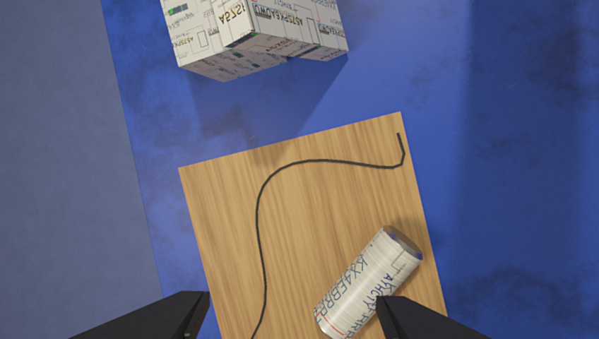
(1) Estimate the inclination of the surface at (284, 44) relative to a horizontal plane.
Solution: 90 deg
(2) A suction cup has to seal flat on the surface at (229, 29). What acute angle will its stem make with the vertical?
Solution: 22 deg
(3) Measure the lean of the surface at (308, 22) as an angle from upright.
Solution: 22 deg
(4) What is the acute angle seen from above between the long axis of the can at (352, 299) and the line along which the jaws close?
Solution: 55 deg
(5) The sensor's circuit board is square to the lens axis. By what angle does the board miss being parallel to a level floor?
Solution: 13 deg
